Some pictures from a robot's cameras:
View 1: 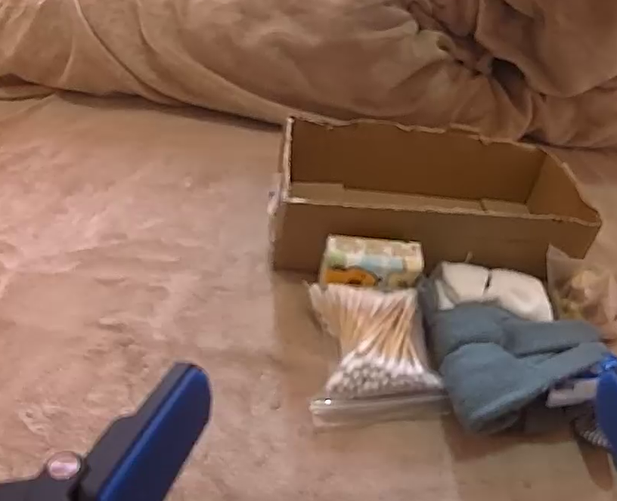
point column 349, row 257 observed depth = 30 centimeters.
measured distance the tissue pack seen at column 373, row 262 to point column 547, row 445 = 17 centimeters.
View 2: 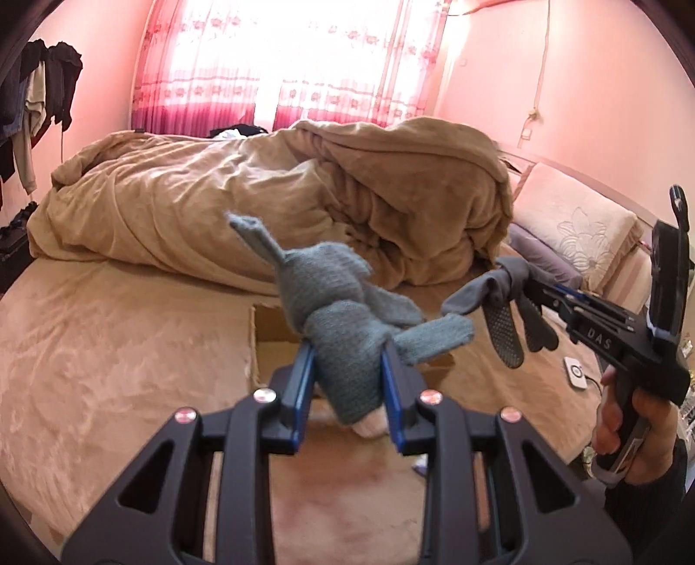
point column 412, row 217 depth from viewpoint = 44 centimeters.
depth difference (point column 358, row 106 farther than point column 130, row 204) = 191 centimeters.
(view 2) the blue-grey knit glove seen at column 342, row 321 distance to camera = 12 centimeters.
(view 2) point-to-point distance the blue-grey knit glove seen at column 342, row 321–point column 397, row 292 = 46 centimeters.
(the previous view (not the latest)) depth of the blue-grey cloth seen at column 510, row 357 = 25 centimeters.
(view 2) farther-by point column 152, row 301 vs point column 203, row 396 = 10 centimeters.
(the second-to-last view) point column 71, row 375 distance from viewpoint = 27 centimeters.
